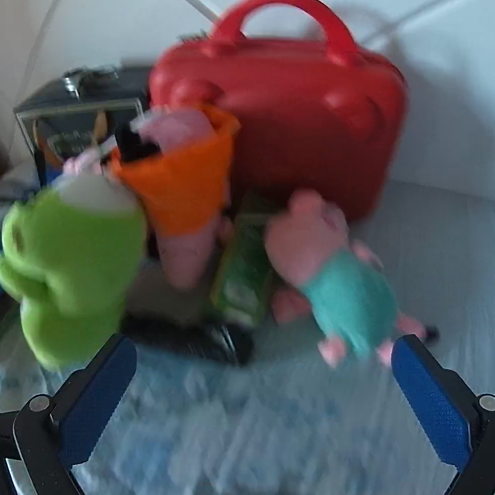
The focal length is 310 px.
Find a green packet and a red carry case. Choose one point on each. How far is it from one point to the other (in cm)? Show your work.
Green packet: pixel (243, 280), depth ≈ 31.0 cm
Red carry case: pixel (319, 110), depth ≈ 28.7 cm
Difference across the image ≈ 18.6 cm
Depth difference = 31.0 - 28.7 = 2.3 cm
Distance = √(difference across the image² + depth difference²) = √(18.6² + 2.3²) = 18.7 cm
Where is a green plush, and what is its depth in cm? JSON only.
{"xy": [73, 246], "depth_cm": 19.6}
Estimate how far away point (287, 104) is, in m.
0.286
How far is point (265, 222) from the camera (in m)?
0.342
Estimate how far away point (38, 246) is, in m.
0.181
